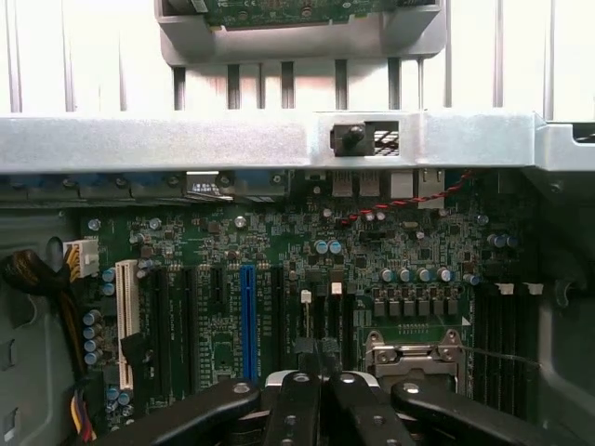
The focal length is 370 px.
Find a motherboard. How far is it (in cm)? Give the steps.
Location: (224, 285)
Opposite edges: (89, 313), (526, 276)
Size in pixels = √((526 - 89)² + (313 - 276)²) = 439 px
True size ≈ 30.5 cm
Depth = focal length × true size / size in pixels = 370 × 30.5 / 439 = 25.7 cm
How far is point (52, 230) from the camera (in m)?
0.23
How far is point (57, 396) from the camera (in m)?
0.23
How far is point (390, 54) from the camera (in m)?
0.27
